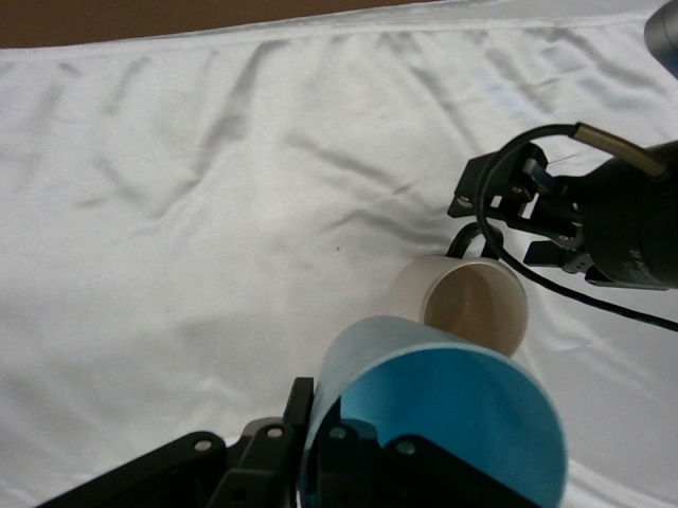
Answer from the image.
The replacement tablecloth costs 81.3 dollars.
> Is the surface at x=595, y=467 more distant from the camera than 20 centimeters? Yes or no?
Yes.
> Is the separation between the cloth located at x=211, y=213 and the camera under 71 centimeters? Yes or no?
Yes.
> Does the cup located at x=445, y=422 lie farther from the camera than the mug located at x=466, y=307? Yes or no?
No.
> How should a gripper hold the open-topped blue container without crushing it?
Grip its wall gently
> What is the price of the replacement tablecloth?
81.3 dollars
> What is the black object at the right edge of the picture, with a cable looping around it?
A robot arm's gripper
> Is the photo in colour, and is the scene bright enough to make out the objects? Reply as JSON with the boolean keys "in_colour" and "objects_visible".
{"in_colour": true, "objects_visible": true}
> Find the real distance, not the image one, between the cup located at x=445, y=422 and the cloth located at x=211, y=213. Use centimeters.
25.6 centimeters.
